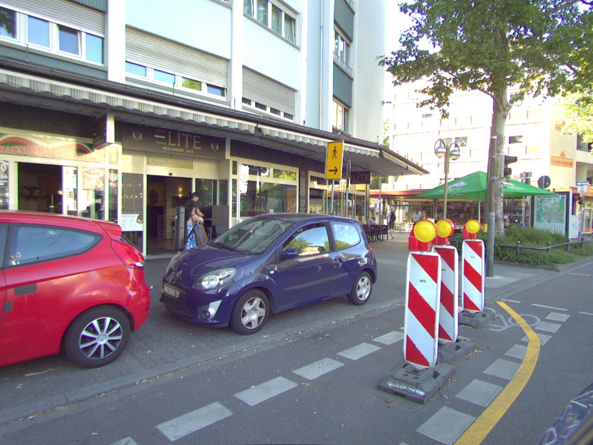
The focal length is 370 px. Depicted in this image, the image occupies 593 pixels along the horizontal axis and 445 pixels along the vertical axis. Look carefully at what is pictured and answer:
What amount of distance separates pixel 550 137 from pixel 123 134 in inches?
1263

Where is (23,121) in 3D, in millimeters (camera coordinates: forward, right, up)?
(7598, -5758, 2058)

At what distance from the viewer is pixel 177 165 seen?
1074 centimetres

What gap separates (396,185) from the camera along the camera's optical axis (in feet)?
116

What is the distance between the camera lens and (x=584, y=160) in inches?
1320

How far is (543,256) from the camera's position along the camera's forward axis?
426 inches

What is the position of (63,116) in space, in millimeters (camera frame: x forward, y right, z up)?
(8088, -5238, 2271)

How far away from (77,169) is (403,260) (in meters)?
9.17

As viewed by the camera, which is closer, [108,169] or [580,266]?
[108,169]

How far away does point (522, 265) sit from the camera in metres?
10.9

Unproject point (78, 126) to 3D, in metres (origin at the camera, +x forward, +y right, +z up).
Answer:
(8.30, -5.02, 2.13)

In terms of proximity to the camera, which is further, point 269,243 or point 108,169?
point 108,169

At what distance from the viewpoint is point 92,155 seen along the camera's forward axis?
858 cm

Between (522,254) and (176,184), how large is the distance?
13.6 metres

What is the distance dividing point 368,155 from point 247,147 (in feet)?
18.7

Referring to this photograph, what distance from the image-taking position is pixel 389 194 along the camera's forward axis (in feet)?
113

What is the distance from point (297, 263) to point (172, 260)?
1.74 metres

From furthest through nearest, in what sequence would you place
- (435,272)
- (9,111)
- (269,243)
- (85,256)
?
(435,272) > (9,111) > (269,243) > (85,256)

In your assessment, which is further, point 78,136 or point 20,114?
point 78,136

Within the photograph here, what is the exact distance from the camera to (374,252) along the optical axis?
6.54 metres

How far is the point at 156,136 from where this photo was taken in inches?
375

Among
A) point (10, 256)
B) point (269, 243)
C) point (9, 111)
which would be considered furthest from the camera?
point (9, 111)

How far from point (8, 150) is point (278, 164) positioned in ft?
25.1
